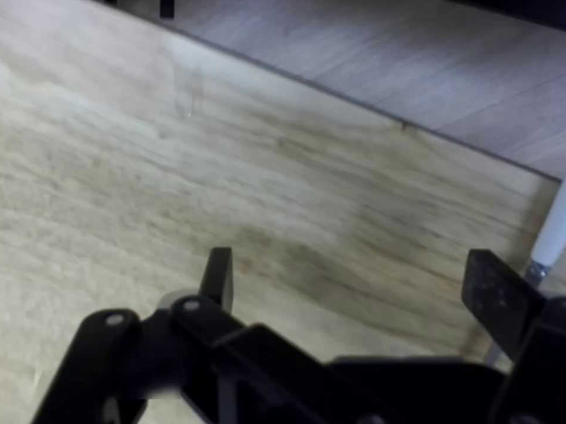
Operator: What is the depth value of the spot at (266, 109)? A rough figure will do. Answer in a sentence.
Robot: It's roughly 7 in from the lens.
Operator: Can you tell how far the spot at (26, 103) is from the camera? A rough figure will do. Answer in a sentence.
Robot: It's 8 in away.
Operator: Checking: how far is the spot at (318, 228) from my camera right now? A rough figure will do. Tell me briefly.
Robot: Roughly 8 in from the viewpoint.
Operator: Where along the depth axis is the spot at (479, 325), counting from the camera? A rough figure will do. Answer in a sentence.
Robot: It's about 8 in away.
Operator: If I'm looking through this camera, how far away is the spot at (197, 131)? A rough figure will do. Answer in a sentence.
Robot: The depth is 7 in.
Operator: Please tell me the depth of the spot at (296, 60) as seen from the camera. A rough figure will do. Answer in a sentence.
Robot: I'd say 8 in.
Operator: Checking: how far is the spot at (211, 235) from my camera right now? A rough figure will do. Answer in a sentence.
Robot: The depth is 8 in.
